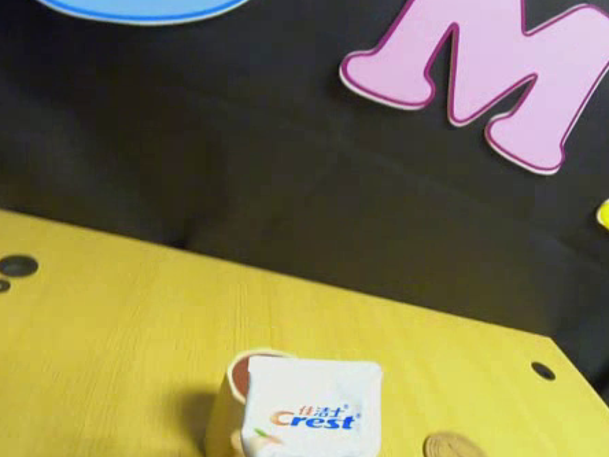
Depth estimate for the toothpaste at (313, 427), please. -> 0.126m
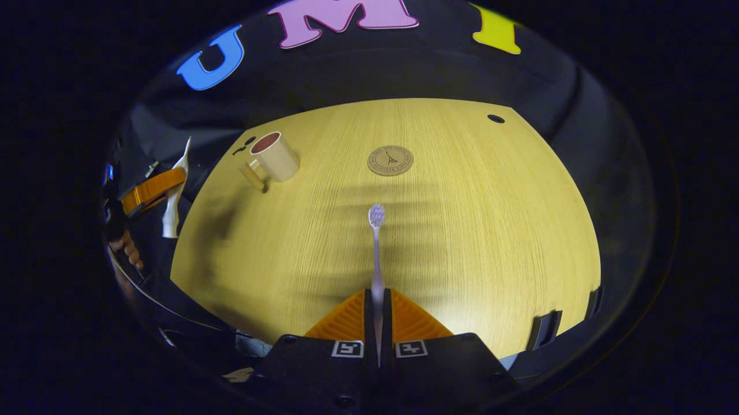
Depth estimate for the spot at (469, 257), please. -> 0.223m
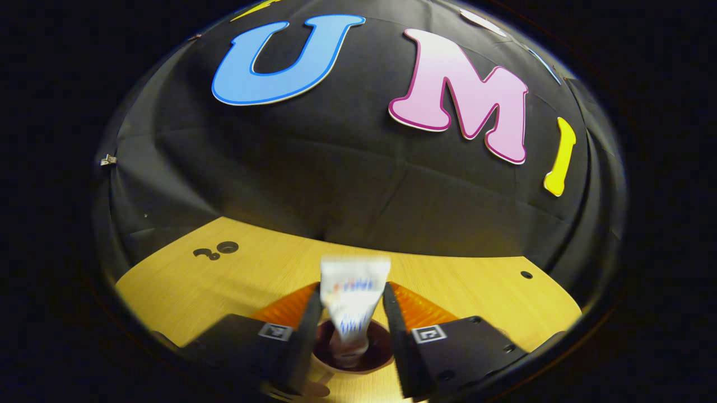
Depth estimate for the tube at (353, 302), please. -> 0.111m
